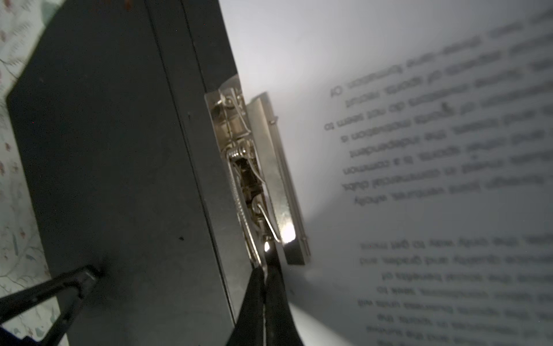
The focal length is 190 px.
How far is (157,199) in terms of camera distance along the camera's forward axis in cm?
11.3

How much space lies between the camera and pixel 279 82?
0.075 m

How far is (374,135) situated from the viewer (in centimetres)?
6.5

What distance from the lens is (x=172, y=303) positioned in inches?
4.71

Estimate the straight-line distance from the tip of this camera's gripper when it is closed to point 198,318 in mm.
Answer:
53

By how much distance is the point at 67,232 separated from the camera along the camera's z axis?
0.160 metres

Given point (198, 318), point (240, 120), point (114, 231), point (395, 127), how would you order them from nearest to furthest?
1. point (395, 127)
2. point (240, 120)
3. point (198, 318)
4. point (114, 231)

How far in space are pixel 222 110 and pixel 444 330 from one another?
0.371ft

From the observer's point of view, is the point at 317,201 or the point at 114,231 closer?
the point at 317,201

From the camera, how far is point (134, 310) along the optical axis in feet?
0.448

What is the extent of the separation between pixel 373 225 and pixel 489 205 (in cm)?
3.1

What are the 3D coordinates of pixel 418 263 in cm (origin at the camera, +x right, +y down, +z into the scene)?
(5.0, 3.0, 6.5)

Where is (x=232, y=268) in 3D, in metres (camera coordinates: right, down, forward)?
(-0.018, 0.047, 0.098)

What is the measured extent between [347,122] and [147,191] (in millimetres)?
113

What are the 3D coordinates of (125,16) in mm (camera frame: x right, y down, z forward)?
(-78, -78, 106)

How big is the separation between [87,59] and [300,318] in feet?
0.605

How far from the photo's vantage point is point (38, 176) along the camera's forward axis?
0.167 m

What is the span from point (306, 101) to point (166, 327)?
0.499 ft

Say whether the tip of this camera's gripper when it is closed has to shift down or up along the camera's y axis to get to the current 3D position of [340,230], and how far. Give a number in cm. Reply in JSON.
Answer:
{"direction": "up", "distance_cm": 2.9}

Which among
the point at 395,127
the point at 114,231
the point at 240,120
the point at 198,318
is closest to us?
the point at 395,127

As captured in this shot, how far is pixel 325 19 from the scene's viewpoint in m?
0.066

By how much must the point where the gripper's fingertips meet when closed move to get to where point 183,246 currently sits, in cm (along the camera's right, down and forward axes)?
(-4.6, -1.0, 1.5)

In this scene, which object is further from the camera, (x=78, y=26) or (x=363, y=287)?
(x=78, y=26)

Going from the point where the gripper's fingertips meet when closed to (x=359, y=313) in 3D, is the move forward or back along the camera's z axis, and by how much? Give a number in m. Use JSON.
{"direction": "back", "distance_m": 0.019}

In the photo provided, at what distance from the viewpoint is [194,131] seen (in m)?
0.097

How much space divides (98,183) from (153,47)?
9.6 cm
